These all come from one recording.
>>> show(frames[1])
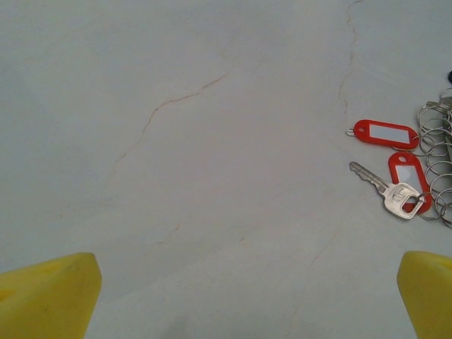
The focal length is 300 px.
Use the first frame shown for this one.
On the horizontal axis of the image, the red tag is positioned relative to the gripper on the right.
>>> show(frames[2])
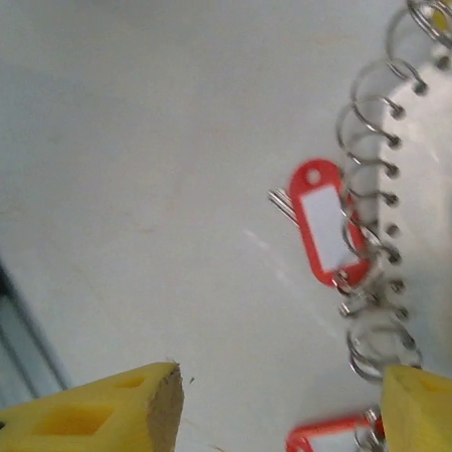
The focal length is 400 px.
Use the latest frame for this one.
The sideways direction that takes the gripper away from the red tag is left.
